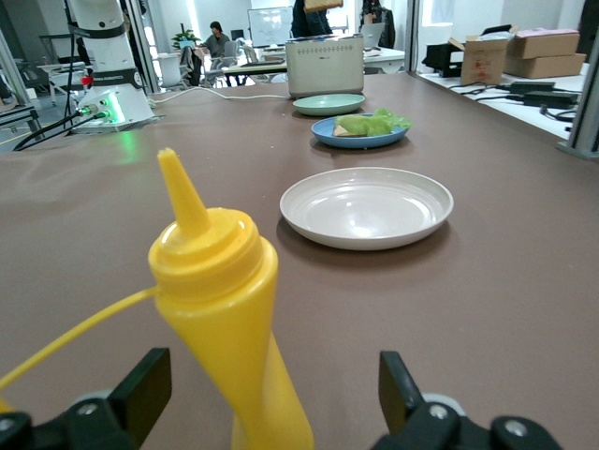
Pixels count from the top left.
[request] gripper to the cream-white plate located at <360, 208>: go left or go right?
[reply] right
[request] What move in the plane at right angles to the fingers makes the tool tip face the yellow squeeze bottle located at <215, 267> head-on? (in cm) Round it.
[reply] left 2 and up 5
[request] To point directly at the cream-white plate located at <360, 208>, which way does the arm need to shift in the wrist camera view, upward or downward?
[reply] up
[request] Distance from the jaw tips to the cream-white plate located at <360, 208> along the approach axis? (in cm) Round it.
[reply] 29
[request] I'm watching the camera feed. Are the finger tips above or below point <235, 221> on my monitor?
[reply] below
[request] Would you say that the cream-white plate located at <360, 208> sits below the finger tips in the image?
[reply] no
